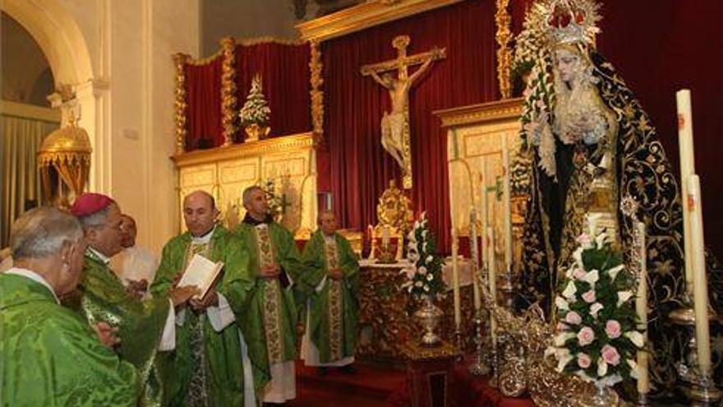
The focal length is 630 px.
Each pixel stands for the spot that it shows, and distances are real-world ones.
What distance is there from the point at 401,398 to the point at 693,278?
8.57 ft

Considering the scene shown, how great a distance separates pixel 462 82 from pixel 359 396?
14.7ft

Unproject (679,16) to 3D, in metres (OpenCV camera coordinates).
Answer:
(2.34, -1.37, 4.67)

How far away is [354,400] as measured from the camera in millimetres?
6418

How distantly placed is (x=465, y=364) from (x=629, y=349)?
206 cm

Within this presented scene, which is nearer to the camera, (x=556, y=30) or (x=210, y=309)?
(x=556, y=30)

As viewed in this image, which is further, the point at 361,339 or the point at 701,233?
the point at 361,339

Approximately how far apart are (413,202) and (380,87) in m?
1.91

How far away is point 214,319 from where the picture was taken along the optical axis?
444 cm

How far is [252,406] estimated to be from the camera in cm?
484

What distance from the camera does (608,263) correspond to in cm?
214

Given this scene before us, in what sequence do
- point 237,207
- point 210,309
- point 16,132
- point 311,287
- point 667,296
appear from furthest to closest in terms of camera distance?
point 16,132 > point 237,207 > point 311,287 > point 210,309 > point 667,296

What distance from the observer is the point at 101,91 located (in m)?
10.9

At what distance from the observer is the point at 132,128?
11359mm

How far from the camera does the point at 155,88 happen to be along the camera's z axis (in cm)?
1172

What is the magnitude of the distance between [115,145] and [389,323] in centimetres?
636

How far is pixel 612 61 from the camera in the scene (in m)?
5.16

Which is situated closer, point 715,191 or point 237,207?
point 715,191

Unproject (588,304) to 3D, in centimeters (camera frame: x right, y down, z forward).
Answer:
(77, 34, 214)

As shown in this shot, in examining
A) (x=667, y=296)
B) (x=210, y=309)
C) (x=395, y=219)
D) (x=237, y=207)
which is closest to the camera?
(x=667, y=296)

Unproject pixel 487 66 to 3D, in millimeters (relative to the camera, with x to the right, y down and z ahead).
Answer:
(1688, -1836, 8484)

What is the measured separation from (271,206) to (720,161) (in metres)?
6.73

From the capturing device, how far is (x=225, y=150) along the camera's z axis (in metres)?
11.0
